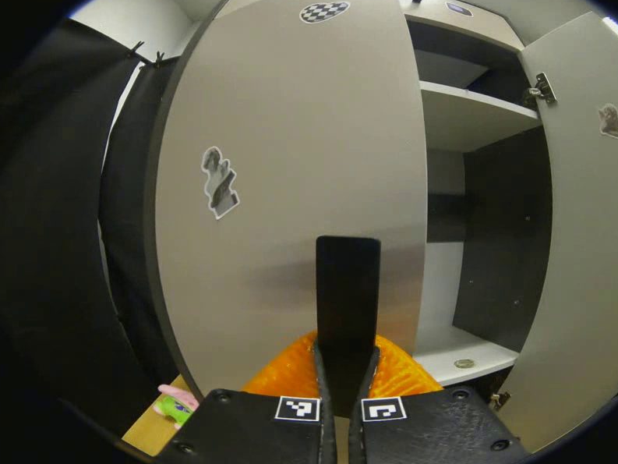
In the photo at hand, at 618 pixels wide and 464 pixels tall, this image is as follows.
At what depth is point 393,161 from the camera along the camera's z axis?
19.9cm

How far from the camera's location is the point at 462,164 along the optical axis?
0.453 metres

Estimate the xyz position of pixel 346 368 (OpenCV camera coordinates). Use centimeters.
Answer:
(1.5, 7.2, 10.0)

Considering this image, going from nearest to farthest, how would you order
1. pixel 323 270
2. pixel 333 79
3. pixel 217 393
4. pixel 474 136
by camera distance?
pixel 217 393 < pixel 323 270 < pixel 333 79 < pixel 474 136

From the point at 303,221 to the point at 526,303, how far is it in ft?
1.147

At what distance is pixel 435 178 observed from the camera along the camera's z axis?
1.530 feet

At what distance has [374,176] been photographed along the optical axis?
7.92 inches

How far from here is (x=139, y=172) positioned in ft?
2.131

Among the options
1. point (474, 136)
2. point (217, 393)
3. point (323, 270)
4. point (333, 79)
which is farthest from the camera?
point (474, 136)

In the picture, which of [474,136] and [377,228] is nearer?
[377,228]

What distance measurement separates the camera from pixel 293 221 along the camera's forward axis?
0.207 m

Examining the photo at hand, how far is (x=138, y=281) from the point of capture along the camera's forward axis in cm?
66.2

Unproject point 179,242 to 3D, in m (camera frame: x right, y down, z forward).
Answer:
(-0.122, 0.011, 0.212)

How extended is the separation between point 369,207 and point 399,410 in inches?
6.82

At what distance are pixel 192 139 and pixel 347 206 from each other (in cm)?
16.0

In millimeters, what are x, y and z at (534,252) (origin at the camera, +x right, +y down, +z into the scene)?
(315, 37, 245)

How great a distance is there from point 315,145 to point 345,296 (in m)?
0.144

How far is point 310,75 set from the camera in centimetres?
19.4

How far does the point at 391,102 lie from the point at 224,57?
7.34 inches

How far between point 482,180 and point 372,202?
0.342 meters

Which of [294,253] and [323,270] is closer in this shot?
[323,270]

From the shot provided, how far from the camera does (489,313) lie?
34.9 cm

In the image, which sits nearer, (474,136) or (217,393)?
(217,393)
